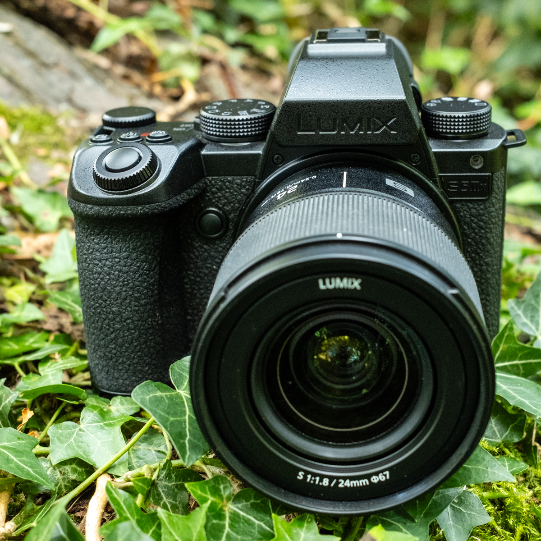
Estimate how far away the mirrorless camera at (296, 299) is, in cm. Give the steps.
Edges: (318, 30), (318, 513)
Physical size ≈ 12.8 cm
Apparent size = 513 − 30 = 483 px
Focal length ≈ 1230 px
Distance = focal length × physical size ÷ apparent size = 1230 × 12.8 ÷ 483 = 32.6 cm
